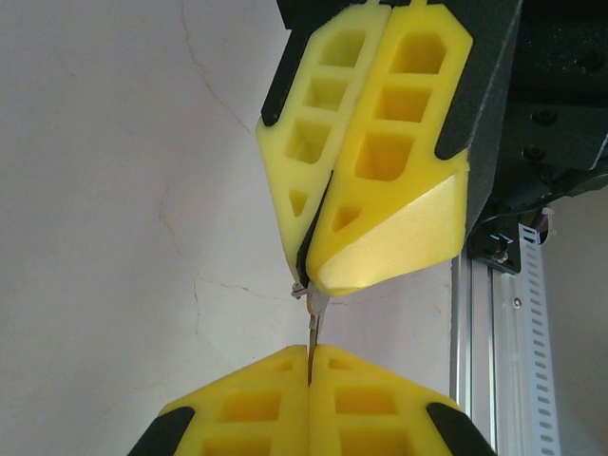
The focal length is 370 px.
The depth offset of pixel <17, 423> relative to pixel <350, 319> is -10.6 cm.
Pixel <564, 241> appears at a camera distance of 47.5 cm.
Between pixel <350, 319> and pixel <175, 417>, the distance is 24.2 cm.
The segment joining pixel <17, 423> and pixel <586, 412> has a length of 49.4 cm.
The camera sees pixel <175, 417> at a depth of 6.1 cm.
